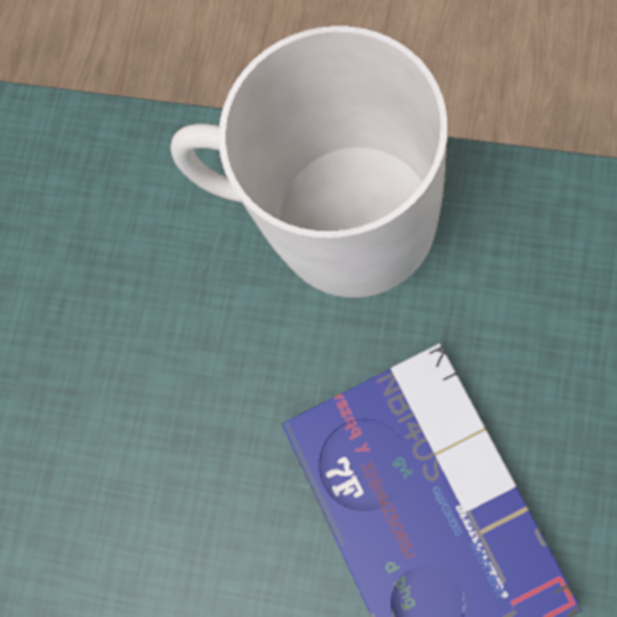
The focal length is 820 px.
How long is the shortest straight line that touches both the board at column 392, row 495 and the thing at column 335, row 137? 38 millimetres
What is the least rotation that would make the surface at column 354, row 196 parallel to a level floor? 0°
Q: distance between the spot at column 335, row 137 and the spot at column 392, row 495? 183 millimetres
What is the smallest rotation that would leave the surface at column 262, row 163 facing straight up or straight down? 88°
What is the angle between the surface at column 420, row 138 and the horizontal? 88°
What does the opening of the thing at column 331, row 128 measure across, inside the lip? 86 millimetres
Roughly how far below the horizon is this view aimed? 74°
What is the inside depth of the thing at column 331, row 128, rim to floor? 104 millimetres
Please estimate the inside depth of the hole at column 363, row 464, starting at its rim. 4 millimetres
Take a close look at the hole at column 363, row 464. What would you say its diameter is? 43 millimetres
